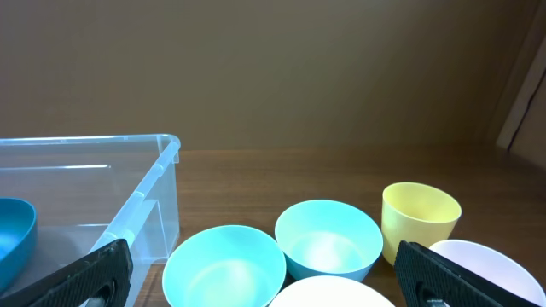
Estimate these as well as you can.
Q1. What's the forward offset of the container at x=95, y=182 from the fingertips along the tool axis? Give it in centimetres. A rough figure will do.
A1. 24 centimetres

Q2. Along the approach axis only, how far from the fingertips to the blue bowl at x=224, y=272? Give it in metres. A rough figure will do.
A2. 0.16 metres

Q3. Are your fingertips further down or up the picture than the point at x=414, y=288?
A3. up

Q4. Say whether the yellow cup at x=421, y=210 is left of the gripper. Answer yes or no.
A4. no

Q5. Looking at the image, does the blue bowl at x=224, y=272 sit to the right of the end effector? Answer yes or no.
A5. no

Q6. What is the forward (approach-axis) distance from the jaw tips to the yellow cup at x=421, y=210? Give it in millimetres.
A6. 207 millimetres

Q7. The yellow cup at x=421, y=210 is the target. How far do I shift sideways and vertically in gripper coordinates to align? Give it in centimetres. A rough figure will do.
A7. 18 centimetres to the right, then 13 centimetres down

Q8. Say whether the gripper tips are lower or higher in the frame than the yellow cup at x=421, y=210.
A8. lower

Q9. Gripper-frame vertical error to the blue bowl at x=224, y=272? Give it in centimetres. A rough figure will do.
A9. 19 centimetres down

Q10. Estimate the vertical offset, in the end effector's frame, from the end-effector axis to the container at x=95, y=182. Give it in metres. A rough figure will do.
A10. 0.11 metres down

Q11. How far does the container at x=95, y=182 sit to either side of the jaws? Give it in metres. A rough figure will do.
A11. 0.23 metres to the left

